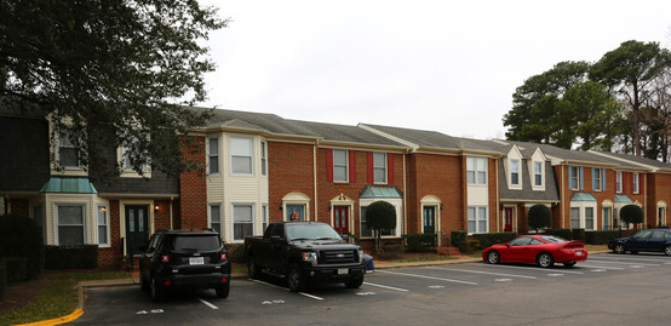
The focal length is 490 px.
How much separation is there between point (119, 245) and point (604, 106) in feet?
154

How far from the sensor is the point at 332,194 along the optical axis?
24.4 meters

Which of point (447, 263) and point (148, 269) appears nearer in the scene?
point (148, 269)

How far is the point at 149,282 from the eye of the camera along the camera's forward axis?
12.7 meters

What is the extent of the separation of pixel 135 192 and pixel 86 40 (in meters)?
9.65

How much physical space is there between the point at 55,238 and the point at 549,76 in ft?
186

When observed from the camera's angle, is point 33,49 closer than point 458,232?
Yes

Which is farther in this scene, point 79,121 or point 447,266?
point 447,266

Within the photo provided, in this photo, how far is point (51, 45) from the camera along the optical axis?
9682mm

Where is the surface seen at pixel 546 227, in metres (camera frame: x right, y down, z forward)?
(13.54, 4.12, 31.73)

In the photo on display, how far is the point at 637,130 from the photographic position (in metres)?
54.2

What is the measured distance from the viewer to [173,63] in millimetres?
12396

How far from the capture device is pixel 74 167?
1859 centimetres

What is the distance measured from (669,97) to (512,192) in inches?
1016

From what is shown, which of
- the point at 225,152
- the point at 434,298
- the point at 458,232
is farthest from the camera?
the point at 458,232

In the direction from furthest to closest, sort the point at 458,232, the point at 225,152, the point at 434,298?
the point at 458,232
the point at 225,152
the point at 434,298

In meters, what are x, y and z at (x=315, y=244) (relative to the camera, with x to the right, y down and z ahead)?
(-0.56, 2.25, 13.70)

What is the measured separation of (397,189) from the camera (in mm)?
26408

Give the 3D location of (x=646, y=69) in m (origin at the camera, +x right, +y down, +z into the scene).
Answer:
(33.69, -10.11, 53.80)

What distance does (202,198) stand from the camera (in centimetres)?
2046

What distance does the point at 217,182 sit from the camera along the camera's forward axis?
20327 millimetres

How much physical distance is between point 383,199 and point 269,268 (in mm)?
11142

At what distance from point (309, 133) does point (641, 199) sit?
104 ft
